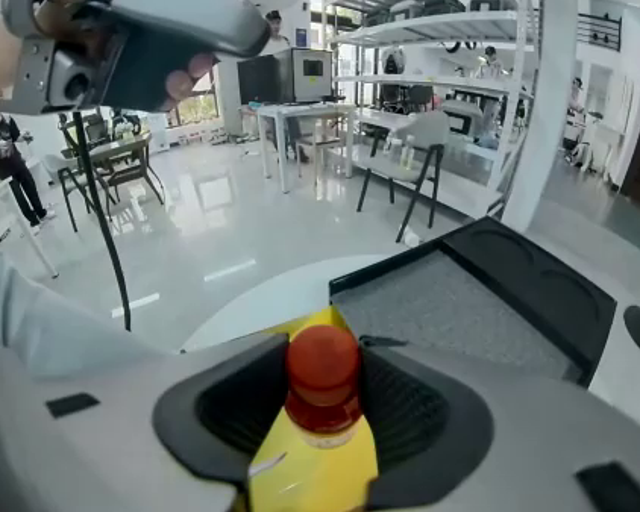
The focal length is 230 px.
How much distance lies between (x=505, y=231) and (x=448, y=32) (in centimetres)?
211.7

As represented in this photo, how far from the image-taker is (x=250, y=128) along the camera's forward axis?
4.18 metres

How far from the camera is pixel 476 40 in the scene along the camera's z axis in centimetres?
113.2

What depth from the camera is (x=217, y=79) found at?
378.1 cm

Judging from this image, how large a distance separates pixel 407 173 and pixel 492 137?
0.67 meters

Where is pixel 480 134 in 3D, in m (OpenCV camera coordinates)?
(1.249, -0.905, 1.384)

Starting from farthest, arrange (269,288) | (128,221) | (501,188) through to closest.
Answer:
1. (128,221)
2. (501,188)
3. (269,288)

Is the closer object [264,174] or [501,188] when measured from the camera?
[501,188]

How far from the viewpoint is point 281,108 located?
169.0 cm

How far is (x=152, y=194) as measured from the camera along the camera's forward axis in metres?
2.37

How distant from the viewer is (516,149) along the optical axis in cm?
125.5

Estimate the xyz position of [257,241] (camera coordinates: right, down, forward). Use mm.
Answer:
(-461, -100, 1636)

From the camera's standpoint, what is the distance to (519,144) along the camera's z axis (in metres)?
1.24

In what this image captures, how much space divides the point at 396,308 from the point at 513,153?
6.223 ft

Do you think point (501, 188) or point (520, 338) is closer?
point (520, 338)

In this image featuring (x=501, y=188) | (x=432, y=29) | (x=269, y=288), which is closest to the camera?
(x=269, y=288)

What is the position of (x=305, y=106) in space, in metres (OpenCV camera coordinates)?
(-0.128, -1.286, 1.711)

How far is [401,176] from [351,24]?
6501 millimetres

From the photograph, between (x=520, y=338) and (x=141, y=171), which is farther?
(x=141, y=171)

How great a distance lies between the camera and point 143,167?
5.857 feet

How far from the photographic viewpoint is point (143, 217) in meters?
1.97

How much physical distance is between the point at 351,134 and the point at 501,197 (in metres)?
1.56

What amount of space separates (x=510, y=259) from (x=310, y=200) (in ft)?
6.35
